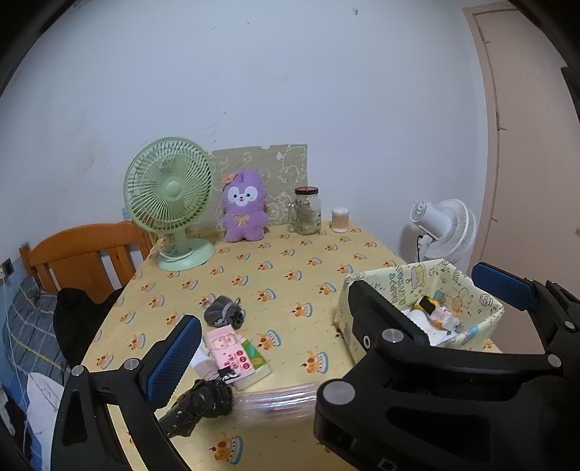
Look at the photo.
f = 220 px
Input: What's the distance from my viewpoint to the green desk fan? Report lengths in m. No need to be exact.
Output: The depth is 0.41 m.
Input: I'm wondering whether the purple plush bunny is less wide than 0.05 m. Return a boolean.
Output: False
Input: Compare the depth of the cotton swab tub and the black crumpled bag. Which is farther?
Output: The cotton swab tub.
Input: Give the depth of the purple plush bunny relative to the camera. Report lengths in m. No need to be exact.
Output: 0.63 m.
